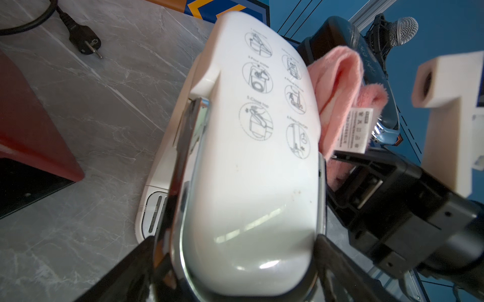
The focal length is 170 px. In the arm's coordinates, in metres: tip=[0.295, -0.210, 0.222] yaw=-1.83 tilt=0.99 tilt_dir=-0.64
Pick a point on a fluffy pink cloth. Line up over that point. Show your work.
Fluffy pink cloth: pixel (341, 92)
Spot straight below the gripper: (236, 243)
Error right in the image: about 0.075 m
Error up in the image: about 0.102 m
Image right, in the arm's axes = (cos(yaw), sin(yaw)) = (cos(-1.83), sin(-1.83)) = (-0.256, -0.967)
Image up, in the arm's axes = (-sin(yaw), cos(yaw)) = (0.967, -0.256)
Move = error right * image right + error up * image up = 0.075 * (-0.256, -0.967) + 0.102 * (0.967, -0.256) = (0.079, -0.099) m
New position = tip + move = (0.295, -0.210) + (0.079, -0.099) = (0.374, -0.309) m
Distance to move = sqrt(0.079^2 + (-0.099)^2) = 0.127 m
Already lined up (within 0.02 m)? 0.127 >= 0.02, so no
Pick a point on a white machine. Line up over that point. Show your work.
White machine: pixel (249, 217)
Spot straight below the gripper: (236, 243)
Error right in the image: about -0.009 m, ignoring height (the point only appears right of the landing spot because of the viewpoint)
Error up in the image: about 0.012 m
Image right, in the arm's axes = (cos(yaw), sin(yaw)) = (cos(-1.83), sin(-1.83)) = (-0.256, -0.967)
Image up, in the arm's axes = (-sin(yaw), cos(yaw)) = (0.967, -0.256)
Move = error right * image right + error up * image up = -0.009 * (-0.256, -0.967) + 0.012 * (0.967, -0.256) = (0.014, 0.006) m
New position = tip + move = (0.295, -0.210) + (0.014, 0.006) = (0.309, -0.204) m
Distance to move = sqrt(0.014^2 + 0.006^2) = 0.015 m
Already lined up (within 0.02 m)? 0.015 < 0.02, so yes
